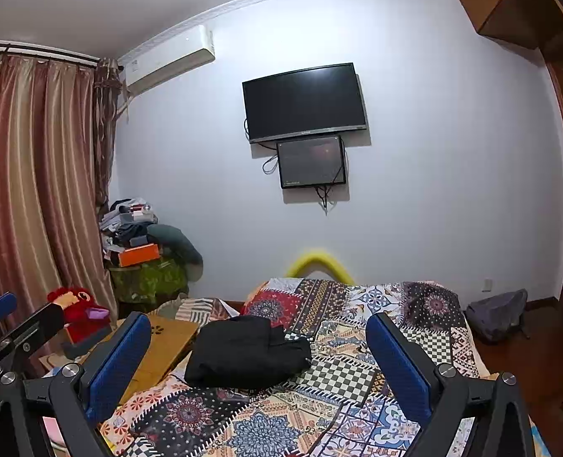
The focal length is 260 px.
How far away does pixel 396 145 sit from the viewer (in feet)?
4.48

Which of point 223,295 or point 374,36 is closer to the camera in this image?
point 374,36

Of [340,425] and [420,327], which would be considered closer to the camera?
[340,425]

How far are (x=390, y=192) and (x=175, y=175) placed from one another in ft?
4.88

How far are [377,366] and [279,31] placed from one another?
6.210 ft

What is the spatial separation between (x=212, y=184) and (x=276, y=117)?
2.100 feet

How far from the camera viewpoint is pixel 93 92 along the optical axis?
5.101 feet

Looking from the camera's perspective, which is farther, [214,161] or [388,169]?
[214,161]

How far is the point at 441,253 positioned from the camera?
1390 millimetres

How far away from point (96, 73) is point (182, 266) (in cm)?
192.9

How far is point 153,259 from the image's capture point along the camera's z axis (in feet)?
5.04

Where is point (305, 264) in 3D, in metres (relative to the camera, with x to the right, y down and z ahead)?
(0.152, 0.225, 1.627)

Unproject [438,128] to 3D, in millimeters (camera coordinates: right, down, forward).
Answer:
(958, -611, 1263)

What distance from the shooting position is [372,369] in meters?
0.49

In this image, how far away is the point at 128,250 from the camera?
4.626ft

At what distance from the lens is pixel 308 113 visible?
140.1 centimetres

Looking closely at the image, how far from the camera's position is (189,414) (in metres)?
0.39

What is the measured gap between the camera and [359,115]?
4.356 feet

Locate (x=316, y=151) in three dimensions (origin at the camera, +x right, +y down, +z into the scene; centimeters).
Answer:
(20.3, -44.1, 142.7)

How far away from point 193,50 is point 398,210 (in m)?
1.73

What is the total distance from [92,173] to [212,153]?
101.0cm

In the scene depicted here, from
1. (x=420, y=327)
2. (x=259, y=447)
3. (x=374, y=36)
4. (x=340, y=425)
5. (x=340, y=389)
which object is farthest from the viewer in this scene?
(x=374, y=36)

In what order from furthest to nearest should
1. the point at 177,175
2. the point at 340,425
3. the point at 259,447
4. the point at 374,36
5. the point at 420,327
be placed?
the point at 177,175, the point at 374,36, the point at 420,327, the point at 340,425, the point at 259,447
